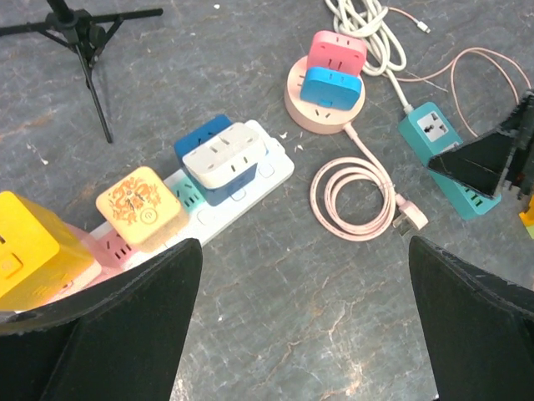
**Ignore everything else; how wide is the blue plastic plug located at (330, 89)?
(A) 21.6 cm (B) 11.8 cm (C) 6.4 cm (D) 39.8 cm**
C

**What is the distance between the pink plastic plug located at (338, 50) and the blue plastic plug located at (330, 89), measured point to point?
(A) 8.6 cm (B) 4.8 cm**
B

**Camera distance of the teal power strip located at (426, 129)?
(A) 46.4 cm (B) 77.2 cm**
A

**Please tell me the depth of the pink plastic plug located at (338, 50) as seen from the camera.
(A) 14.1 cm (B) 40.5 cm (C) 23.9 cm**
B

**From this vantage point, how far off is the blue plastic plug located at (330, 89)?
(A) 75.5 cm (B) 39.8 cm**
B

